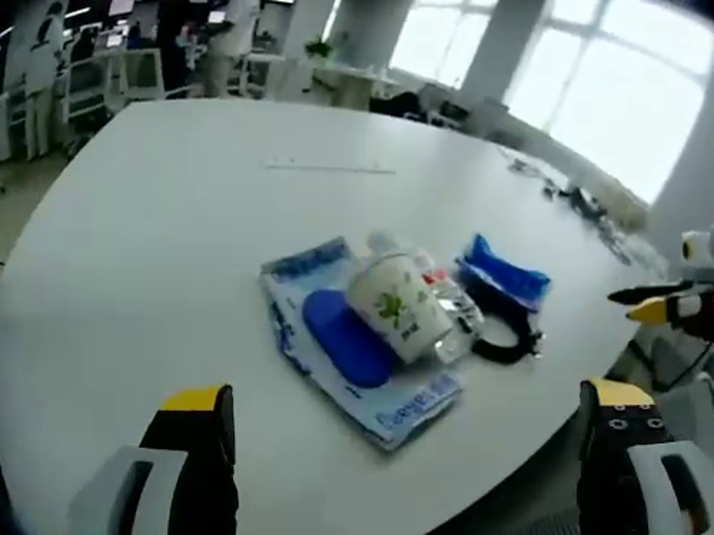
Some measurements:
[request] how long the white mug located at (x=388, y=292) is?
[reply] It's about 8.6 cm long.
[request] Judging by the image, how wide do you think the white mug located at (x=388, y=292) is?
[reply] roughly 5.8 cm
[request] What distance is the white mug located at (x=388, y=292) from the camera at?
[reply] Close to 24.9 cm.
